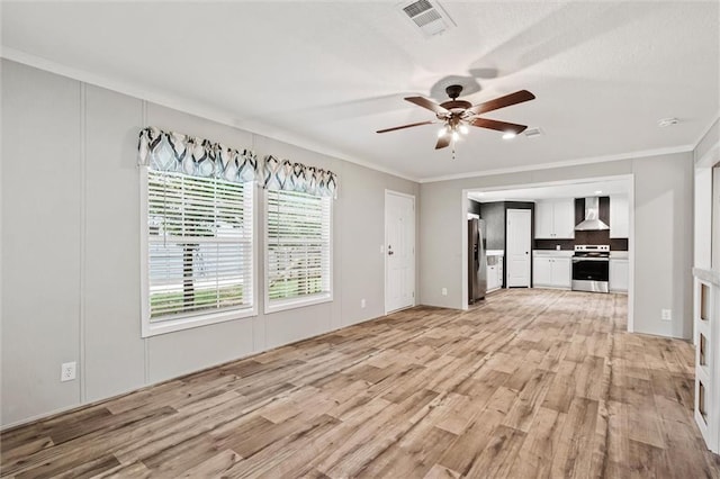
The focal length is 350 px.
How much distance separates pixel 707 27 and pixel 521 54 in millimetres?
971

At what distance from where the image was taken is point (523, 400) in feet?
8.84

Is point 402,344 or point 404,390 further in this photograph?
point 402,344

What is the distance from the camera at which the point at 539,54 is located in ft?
7.55

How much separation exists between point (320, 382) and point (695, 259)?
4687mm

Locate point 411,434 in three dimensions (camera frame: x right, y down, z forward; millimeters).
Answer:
(327, 1247, 2225)

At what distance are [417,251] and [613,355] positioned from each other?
3.51 metres

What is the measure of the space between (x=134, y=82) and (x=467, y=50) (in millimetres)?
2519

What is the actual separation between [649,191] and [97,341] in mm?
6328

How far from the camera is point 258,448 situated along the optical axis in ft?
6.84

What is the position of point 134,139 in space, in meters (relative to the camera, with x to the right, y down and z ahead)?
(-1.85, -0.82, 2.86)

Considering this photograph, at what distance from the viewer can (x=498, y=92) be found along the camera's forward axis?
2.88 metres

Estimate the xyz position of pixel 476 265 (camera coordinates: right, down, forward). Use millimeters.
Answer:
(2278, 517, 6812)

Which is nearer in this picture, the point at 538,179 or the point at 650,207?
the point at 650,207

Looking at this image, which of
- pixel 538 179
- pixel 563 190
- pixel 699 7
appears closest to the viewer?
pixel 699 7

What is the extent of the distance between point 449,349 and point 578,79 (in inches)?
114

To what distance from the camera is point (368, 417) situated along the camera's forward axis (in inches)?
95.9

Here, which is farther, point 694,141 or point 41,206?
point 694,141

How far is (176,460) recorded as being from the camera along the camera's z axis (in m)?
1.96

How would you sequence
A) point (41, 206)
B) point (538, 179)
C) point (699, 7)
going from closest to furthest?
point (699, 7), point (41, 206), point (538, 179)

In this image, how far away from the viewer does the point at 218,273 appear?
3.49m

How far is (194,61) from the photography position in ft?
8.02

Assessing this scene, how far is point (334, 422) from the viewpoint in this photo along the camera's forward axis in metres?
2.38
